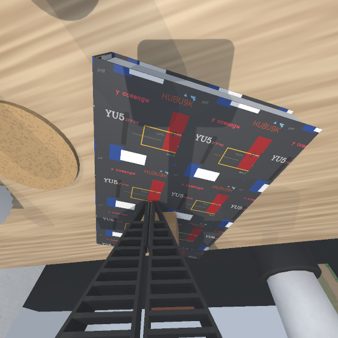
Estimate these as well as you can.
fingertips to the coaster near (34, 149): 106 mm.
